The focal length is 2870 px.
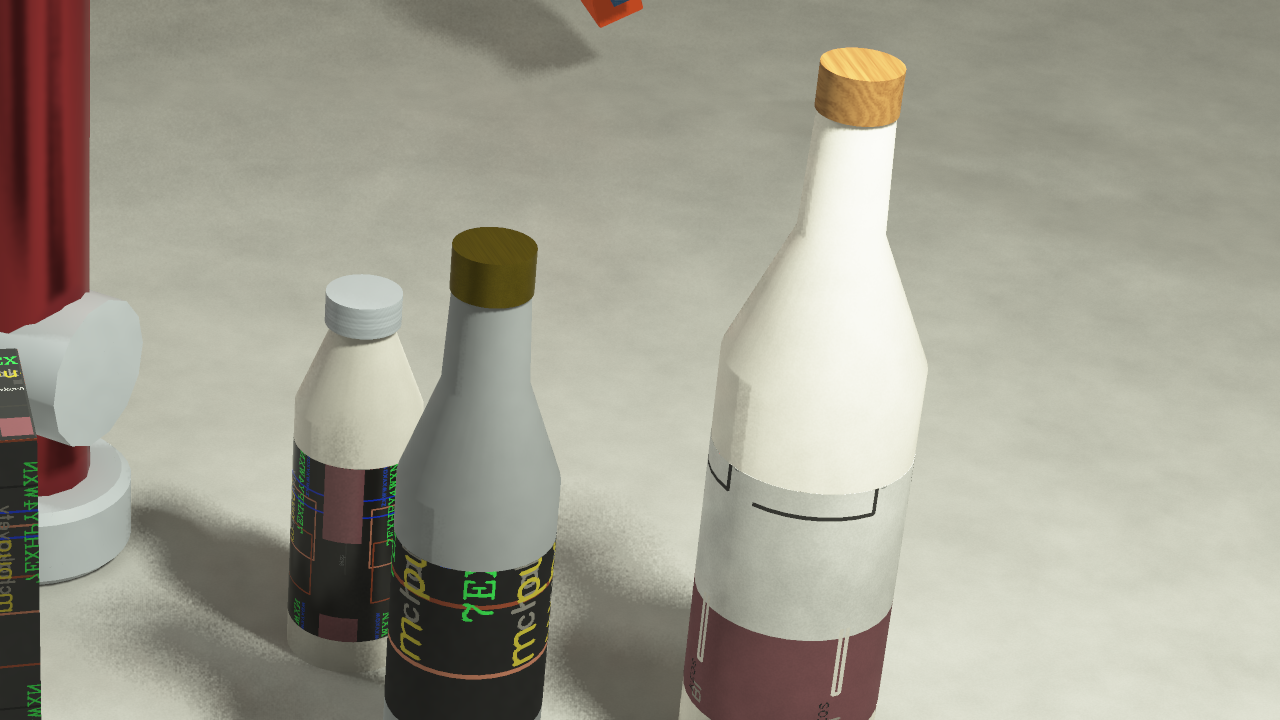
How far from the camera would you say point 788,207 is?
1.599 meters

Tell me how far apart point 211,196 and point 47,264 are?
0.400m

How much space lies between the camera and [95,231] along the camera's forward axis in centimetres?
149.8

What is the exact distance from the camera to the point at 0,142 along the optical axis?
3.684ft

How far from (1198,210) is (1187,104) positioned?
0.159 meters

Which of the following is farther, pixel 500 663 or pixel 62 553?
pixel 62 553

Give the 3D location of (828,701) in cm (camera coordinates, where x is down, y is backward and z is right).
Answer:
(12.8, -107.6, 7.1)

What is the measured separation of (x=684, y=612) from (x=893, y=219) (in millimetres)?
431

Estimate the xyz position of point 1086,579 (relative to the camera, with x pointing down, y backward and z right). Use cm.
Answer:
(9.8, -128.0, 19.9)

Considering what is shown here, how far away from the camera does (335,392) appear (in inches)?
43.84

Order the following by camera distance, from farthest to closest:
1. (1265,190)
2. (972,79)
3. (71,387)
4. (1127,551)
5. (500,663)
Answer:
(972,79) → (1265,190) → (1127,551) → (71,387) → (500,663)

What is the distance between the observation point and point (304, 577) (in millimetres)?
1154

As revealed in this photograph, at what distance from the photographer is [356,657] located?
3.820ft

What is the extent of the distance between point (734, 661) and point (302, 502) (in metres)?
0.191

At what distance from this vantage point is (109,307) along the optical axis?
117.4cm

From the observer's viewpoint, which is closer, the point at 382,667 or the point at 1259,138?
the point at 382,667

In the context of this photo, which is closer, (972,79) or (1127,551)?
(1127,551)

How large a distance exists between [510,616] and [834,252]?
17.8cm

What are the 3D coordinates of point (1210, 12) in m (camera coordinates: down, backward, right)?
(-0.234, -1.931, 0.384)

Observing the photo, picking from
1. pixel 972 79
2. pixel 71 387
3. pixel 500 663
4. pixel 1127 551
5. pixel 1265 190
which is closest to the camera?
pixel 500 663

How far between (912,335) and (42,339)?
14.22 inches

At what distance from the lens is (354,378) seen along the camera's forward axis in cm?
111.1

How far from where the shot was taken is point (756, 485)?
3.400ft
